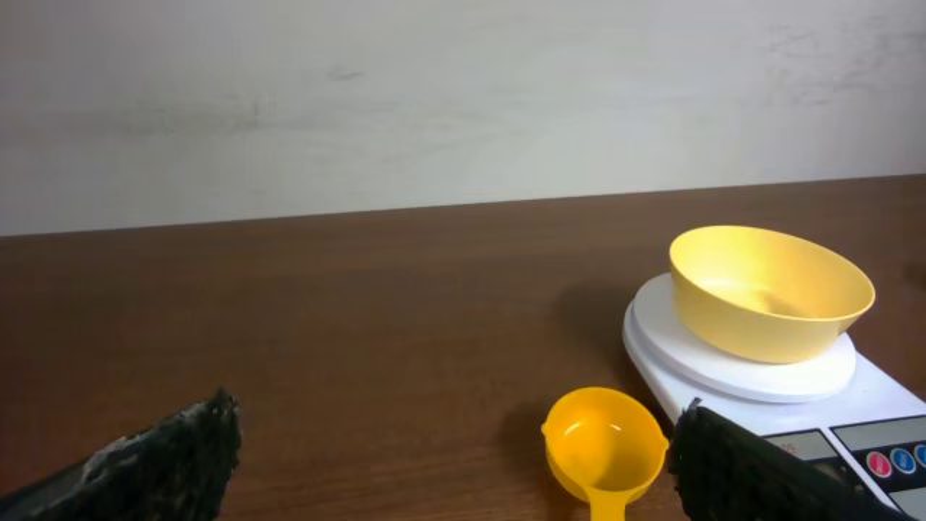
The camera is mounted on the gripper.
- Pushing the white scale at (825, 405) from its left side in the image, would it travel toward the edge or the middle of the photo?
= the edge
- Which border of the frame, right or left, lies furthest from the pale-yellow bowl at (773, 294)?
= left
